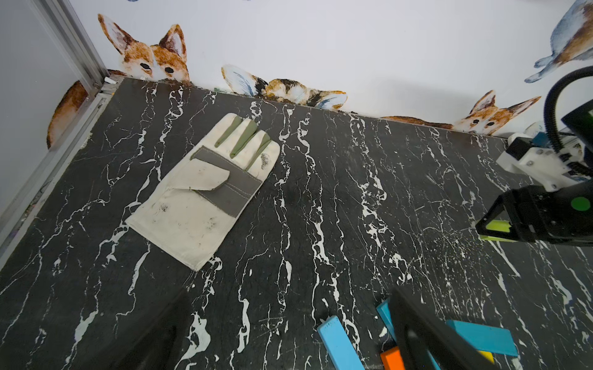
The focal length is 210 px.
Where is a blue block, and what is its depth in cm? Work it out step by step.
Pixel: (338, 346)
Endpoints: (328, 352), (350, 342)
Apparent size = √((350 − 328)² + (352 − 342)²) = 24 px
Physical size ≈ 2.9 cm
Depth = focal length × physical size ÷ apparent size = 210 × 2.9 ÷ 24 = 25.4 cm
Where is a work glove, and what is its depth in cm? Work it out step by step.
Pixel: (186, 217)
Endpoints: (160, 247), (264, 132)
Apparent size = √((264 − 160)² + (247 − 132)²) = 155 px
Physical size ≈ 24.1 cm
Depth = focal length × physical size ÷ apparent size = 210 × 24.1 ÷ 155 = 32.7 cm
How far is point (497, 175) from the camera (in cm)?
48.4
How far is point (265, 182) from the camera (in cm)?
35.9
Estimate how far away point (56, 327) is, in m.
0.22
